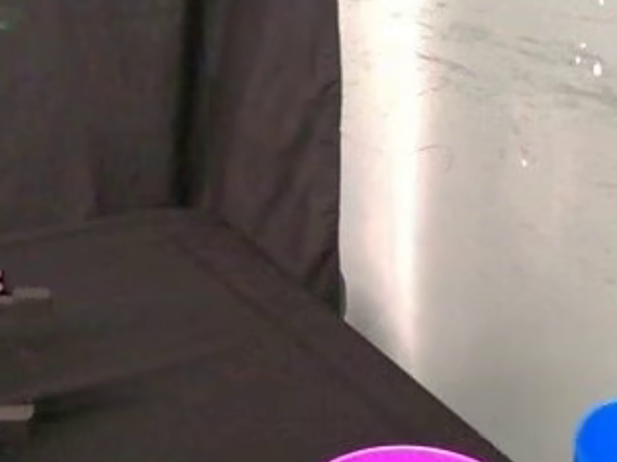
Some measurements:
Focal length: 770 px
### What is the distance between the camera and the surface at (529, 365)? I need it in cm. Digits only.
87.6

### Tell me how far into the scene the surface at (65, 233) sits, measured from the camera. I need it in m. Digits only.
0.820

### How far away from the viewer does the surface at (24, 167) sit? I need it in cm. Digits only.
82.0

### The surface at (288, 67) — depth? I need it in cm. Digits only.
90.0

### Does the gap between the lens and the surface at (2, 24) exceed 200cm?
nope

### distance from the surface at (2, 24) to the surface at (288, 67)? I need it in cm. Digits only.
30.1

